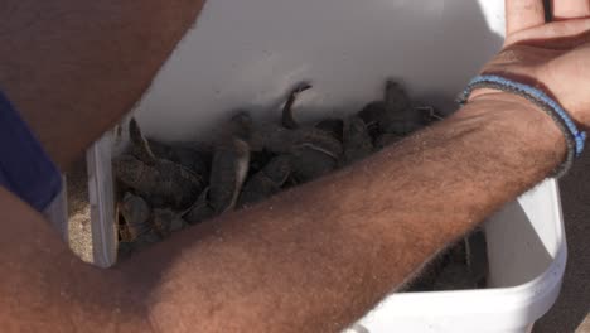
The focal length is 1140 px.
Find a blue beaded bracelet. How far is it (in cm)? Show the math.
Position in the image: (541, 102)
Edges: (478, 76), (583, 145)
Span in pixels = √((583 - 478)² + (145 - 76)²) = 126 px
Actual span ≈ 6.0 cm
Depth = focal length × actual span / span in pixels = 1140 × 6.0 / 126 = 54.3 cm
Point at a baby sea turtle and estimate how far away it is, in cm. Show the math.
Position in the image: (230, 164)
Edges: (218, 212), (242, 112)
Span in pixels = √((242 - 218)² + (212 - 112)²) = 103 px
Actual span ≈ 6.6 cm
Depth = focal length × actual span / span in pixels = 1140 × 6.6 / 103 = 73.0 cm
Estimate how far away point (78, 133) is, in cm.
58.5
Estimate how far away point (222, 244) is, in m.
0.470
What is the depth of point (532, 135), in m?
0.538
